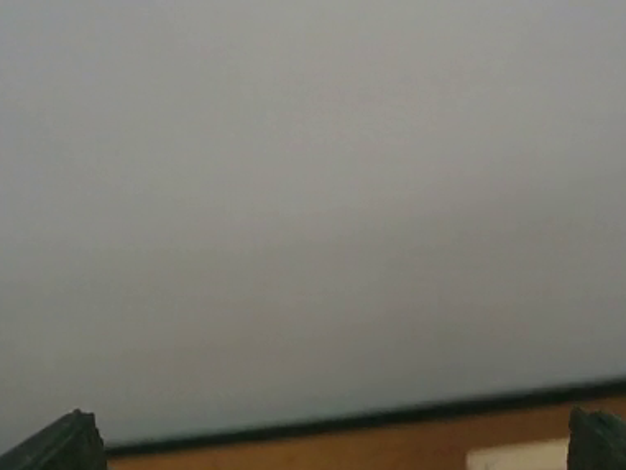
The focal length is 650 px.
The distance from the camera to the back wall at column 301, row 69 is 0.40 metres.
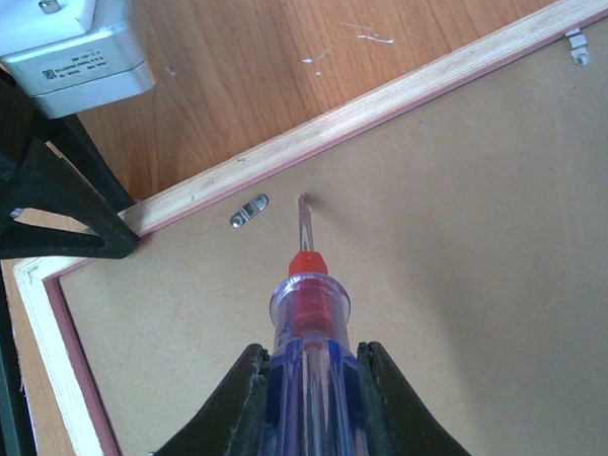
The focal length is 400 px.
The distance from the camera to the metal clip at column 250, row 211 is 0.22 metres.
